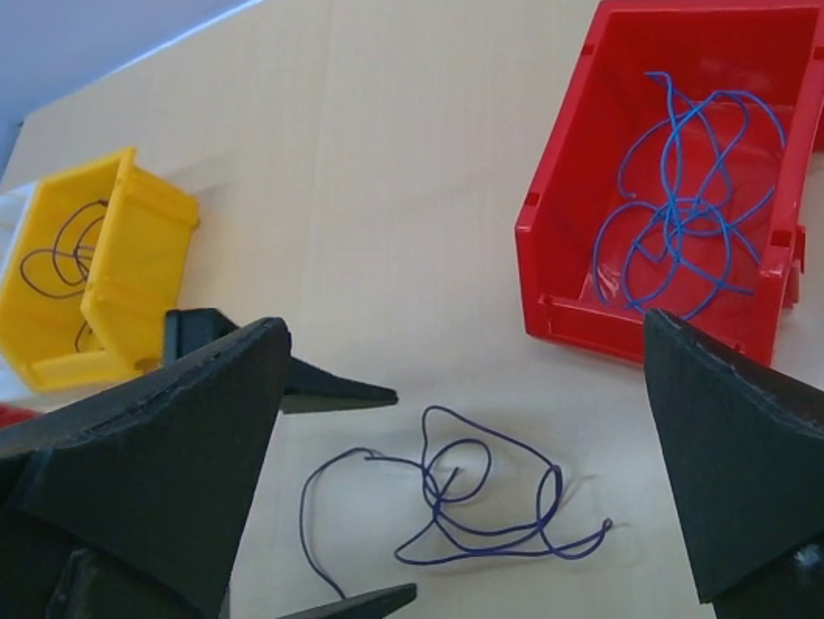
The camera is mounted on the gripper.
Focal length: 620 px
Between the glossy red plastic bin at (x=773, y=47) and the yellow bin at (x=55, y=346), what's closest to the camera? Tell me briefly. It looks like the glossy red plastic bin is nearer.
Can you tell whether the yellow bin at (x=55, y=346) is broader than 9 inches? No.
If I drew a straight line from the glossy red plastic bin at (x=773, y=47) to the yellow bin at (x=55, y=346), how long would it be? No need to be exact. Tell me briefly. Close to 22 inches.
